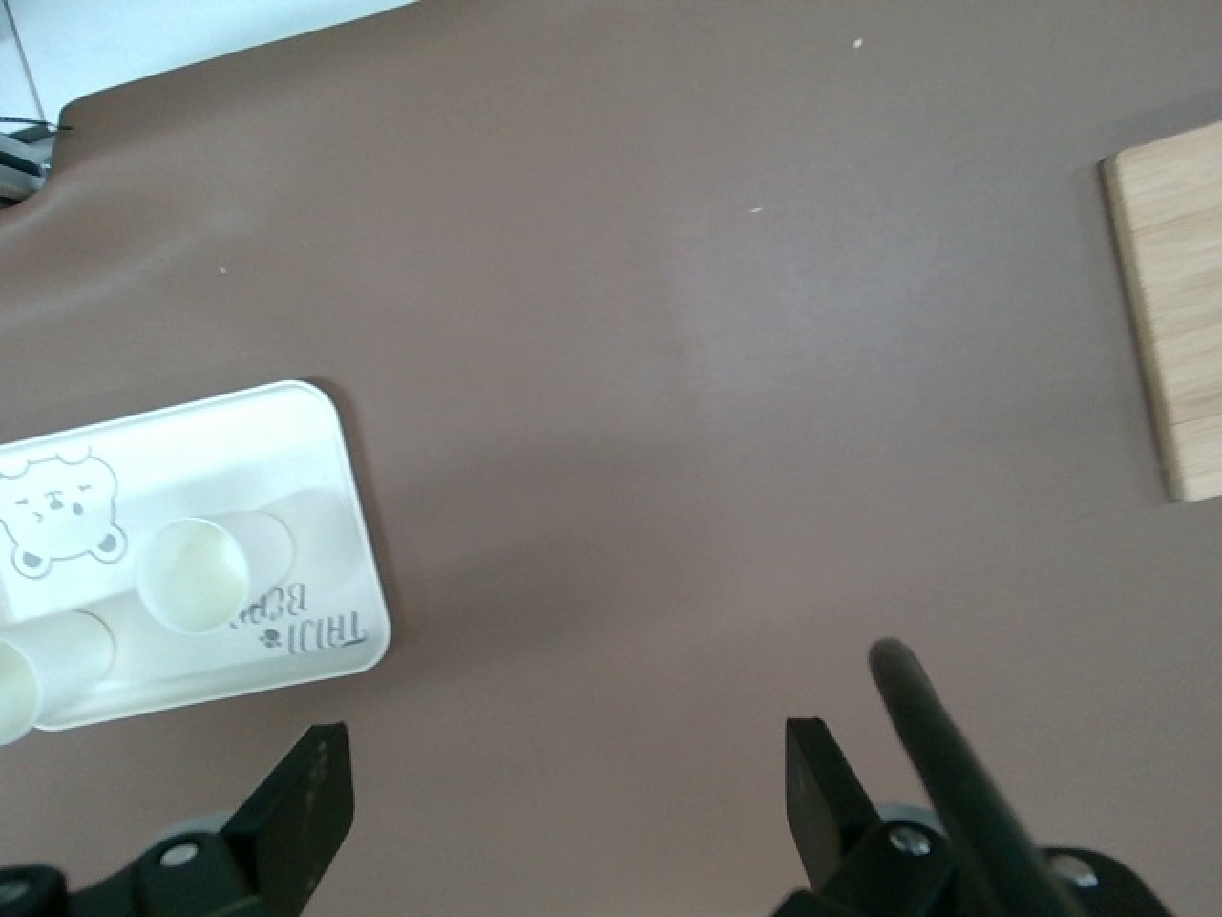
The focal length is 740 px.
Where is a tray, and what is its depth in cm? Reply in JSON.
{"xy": [86, 491], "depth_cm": 55.3}
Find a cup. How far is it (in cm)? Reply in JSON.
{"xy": [205, 564], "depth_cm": 53.2}
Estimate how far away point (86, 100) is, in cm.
52.3
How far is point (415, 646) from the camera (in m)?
0.553
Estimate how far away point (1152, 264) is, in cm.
47.9
